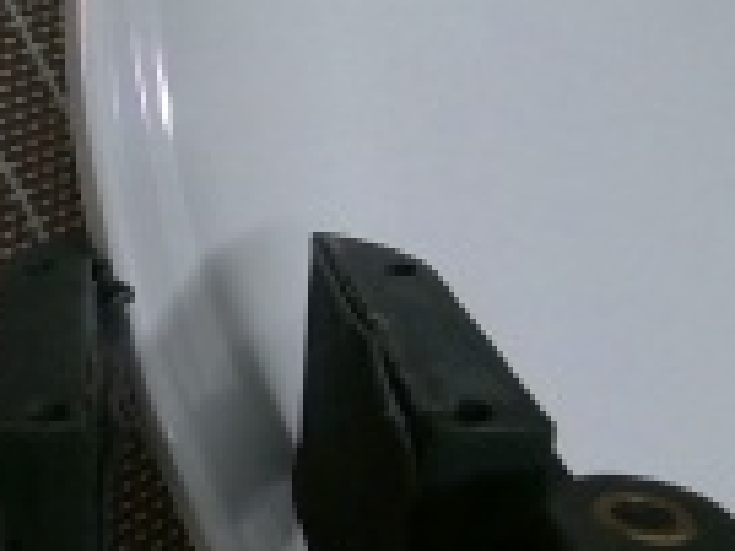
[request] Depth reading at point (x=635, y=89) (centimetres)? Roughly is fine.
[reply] About 18 cm
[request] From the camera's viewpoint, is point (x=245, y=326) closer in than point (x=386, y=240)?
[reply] Yes
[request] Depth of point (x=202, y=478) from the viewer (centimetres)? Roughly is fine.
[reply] About 10 cm
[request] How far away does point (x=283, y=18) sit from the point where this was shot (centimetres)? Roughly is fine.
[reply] About 13 cm
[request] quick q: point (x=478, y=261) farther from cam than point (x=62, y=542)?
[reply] Yes
